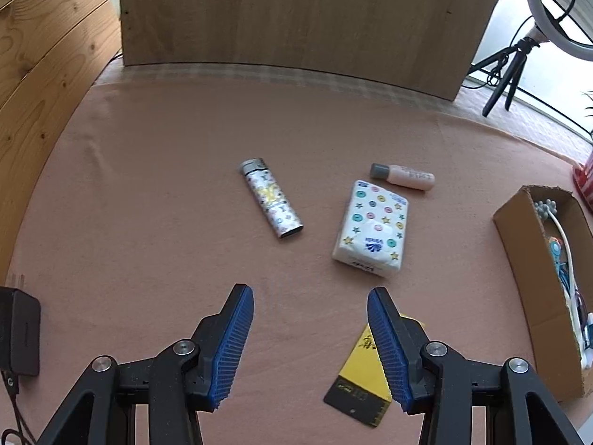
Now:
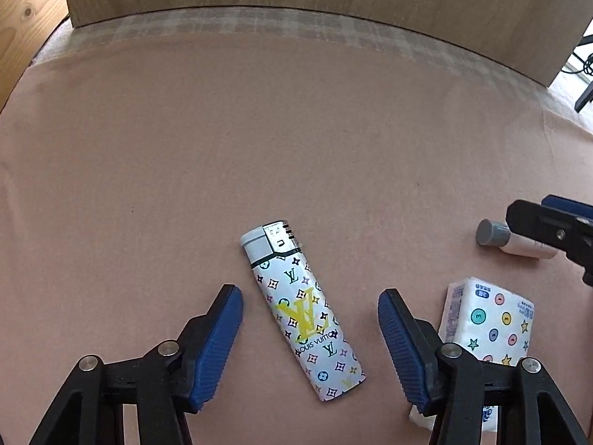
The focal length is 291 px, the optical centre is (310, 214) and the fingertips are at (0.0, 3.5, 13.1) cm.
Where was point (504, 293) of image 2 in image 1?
[383, 191]
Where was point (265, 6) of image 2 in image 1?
[250, 64]
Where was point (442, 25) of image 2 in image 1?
[361, 68]
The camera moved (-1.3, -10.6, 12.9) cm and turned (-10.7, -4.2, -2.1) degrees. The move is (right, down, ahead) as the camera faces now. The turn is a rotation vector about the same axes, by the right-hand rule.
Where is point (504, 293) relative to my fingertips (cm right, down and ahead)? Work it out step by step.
Same point in image 1: (383, 191)
Lens distortion: too large to triangulate
Depth by eye ≈ 11.5 cm
Right of the camera ≈ 9.5 cm
Down from the camera ≈ 3.8 cm
Offset = (right, down, depth) - fingertips = (9.5, 3.8, 11.5) - (0.0, 3.5, 13.1) = (9.5, 0.3, -1.6) cm
If I closed now, would that point be between the fingertips? no
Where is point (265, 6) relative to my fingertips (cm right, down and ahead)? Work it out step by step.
Same point in image 1: (250, 64)
Lens distortion: too large to triangulate
Depth by eye ≈ 19.9 cm
Right of the camera ≈ -3.8 cm
Down from the camera ≈ -17.7 cm
Offset = (right, down, depth) - fingertips = (-3.8, -17.7, 19.9) - (0.0, 3.5, 13.1) = (-3.8, -21.2, 6.8) cm
If I closed now, would that point be between the fingertips? no
